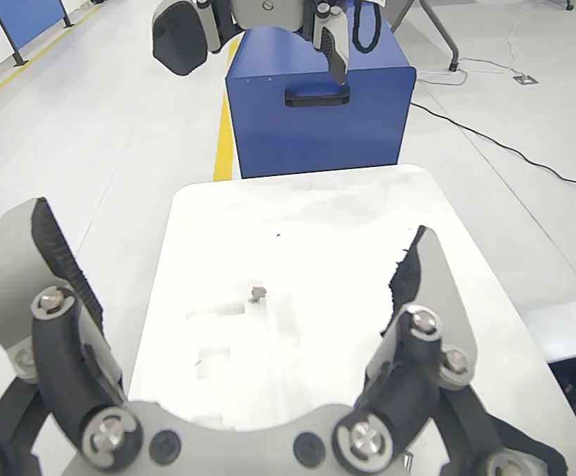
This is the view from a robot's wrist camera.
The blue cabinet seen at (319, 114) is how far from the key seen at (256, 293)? Best guess: 441mm.
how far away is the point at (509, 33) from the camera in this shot Approximately 2888mm.
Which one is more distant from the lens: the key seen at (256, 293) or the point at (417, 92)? It would be the point at (417, 92).
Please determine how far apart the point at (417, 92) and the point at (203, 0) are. I get 2398mm.
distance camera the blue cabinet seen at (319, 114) Roughly 766mm from the viewpoint.
